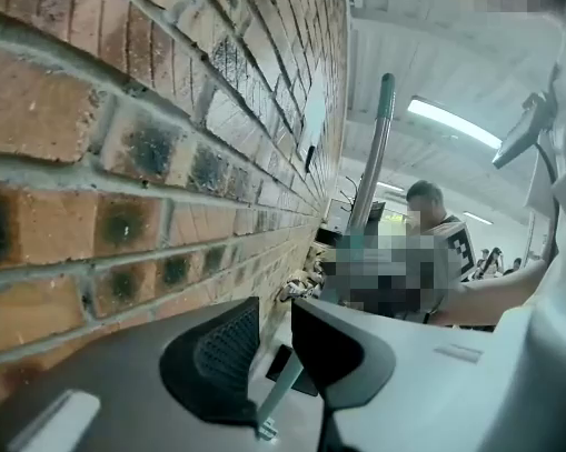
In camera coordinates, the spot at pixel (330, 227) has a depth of 295.7 centimeters.
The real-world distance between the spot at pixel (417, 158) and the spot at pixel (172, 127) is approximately 397.2 centimeters.
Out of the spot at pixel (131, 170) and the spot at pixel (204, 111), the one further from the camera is the spot at pixel (204, 111).
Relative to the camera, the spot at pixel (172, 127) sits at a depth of 10.9 centimeters.
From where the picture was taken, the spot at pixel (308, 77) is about 34.3 centimeters away.
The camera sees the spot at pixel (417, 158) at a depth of 268.9 centimeters.
